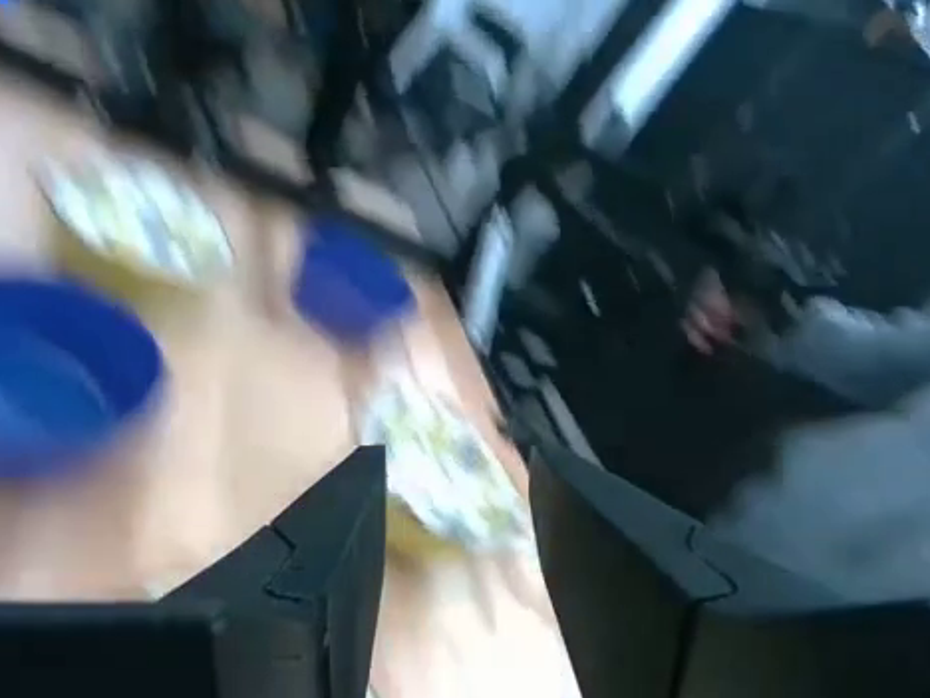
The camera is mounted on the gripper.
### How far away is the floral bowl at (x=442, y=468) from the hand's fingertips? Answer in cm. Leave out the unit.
33.9

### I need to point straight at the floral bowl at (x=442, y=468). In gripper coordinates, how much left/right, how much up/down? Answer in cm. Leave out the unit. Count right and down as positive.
(1.4, 16.3)

